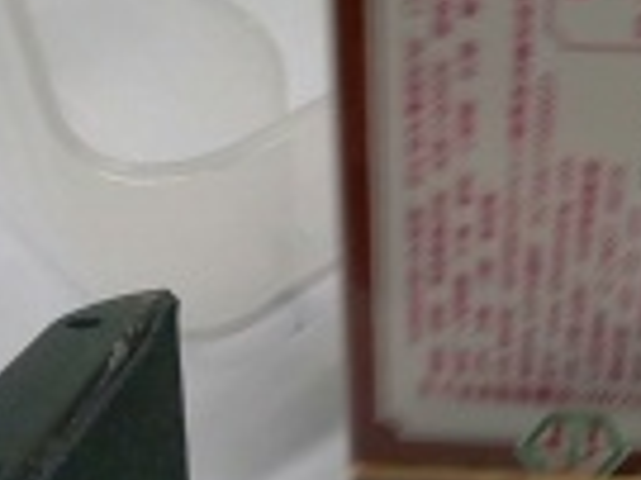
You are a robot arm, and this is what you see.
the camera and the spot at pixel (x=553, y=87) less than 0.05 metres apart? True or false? false
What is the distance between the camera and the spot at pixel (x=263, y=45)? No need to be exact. 0.18 metres
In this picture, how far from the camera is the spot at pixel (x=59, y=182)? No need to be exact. 0.18 metres
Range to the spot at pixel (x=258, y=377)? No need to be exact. 0.20 metres
